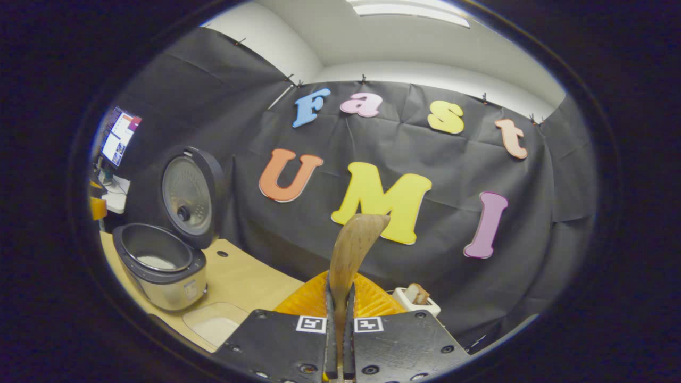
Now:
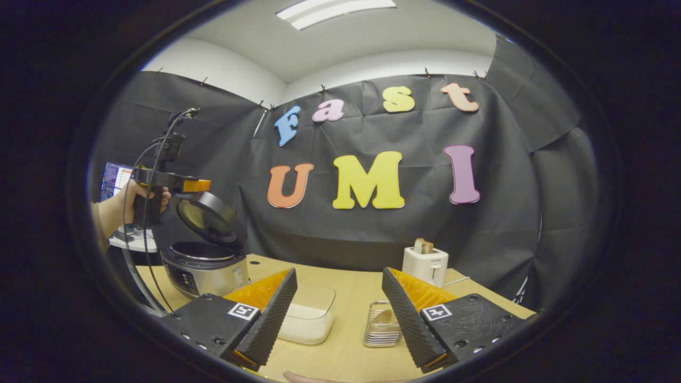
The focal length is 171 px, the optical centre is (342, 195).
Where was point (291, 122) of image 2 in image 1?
[315, 104]
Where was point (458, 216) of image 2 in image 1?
[462, 267]
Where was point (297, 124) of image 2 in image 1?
[321, 108]
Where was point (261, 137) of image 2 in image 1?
[276, 111]
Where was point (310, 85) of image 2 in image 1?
[350, 73]
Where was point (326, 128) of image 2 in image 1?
[353, 124]
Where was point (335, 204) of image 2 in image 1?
[334, 216]
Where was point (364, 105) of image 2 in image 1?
[405, 111]
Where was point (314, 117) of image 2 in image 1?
[342, 106]
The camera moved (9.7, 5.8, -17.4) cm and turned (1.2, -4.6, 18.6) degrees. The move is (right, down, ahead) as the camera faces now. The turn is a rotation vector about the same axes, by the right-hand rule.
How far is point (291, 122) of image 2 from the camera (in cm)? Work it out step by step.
In image 1: (315, 104)
Lens distortion: too large to triangulate
Depth ≈ 121.7 cm
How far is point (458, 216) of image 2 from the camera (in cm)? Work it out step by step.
In image 1: (462, 267)
Lens distortion: too large to triangulate
Depth ≈ 64.4 cm
